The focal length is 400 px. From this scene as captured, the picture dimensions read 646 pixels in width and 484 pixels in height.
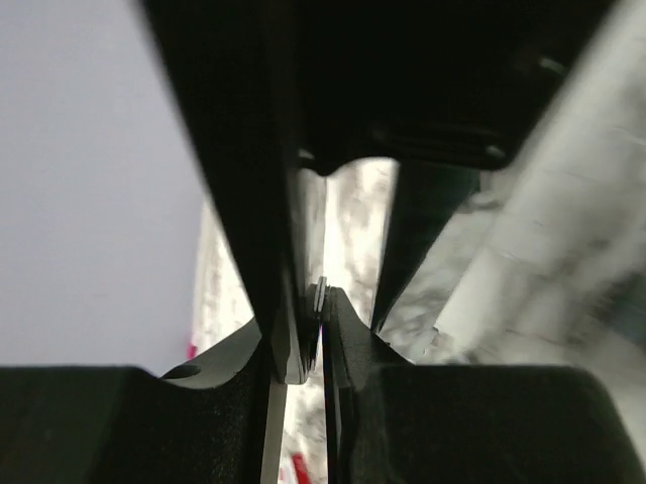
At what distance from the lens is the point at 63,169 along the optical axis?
0.426 metres

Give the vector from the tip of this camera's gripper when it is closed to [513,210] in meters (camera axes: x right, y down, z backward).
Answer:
(0.080, -0.033, -0.005)

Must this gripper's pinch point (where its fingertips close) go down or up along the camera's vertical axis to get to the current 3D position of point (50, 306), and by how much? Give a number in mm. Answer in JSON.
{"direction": "down", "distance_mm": 56}

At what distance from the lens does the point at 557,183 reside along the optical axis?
0.139m

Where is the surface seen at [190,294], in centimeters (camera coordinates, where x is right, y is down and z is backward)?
(-20.3, 7.1, -58.9)

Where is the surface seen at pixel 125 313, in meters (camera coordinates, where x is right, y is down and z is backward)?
(-0.283, 0.093, -0.554)

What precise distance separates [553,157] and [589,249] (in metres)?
0.035

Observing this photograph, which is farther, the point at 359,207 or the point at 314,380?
the point at 314,380

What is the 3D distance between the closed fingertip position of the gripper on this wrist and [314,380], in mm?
164

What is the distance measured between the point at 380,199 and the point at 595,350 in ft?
0.410

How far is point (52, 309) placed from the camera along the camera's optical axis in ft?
1.643

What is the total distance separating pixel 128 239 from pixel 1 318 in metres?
0.175

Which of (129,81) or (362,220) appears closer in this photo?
(362,220)

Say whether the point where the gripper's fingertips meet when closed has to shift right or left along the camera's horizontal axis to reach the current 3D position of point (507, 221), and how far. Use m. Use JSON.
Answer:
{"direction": "right", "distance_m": 0.079}

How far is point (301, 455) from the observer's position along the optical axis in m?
0.313

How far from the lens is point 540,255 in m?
0.145

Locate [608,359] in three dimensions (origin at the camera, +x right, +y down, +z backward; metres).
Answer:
(0.092, 0.037, -0.128)

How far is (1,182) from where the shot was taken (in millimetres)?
406

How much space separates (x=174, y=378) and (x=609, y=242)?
5.24 inches

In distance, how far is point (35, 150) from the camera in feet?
1.331

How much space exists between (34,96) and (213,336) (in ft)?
1.073

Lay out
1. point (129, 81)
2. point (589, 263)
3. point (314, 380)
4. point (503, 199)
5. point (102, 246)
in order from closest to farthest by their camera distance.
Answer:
point (589, 263)
point (503, 199)
point (314, 380)
point (129, 81)
point (102, 246)

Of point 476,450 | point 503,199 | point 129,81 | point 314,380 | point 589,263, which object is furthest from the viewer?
point 129,81

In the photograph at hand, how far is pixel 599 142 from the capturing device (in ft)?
0.418

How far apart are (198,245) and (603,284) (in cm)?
50.2

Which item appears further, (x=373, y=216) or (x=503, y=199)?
(x=373, y=216)

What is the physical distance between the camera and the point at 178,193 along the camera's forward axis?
0.499m
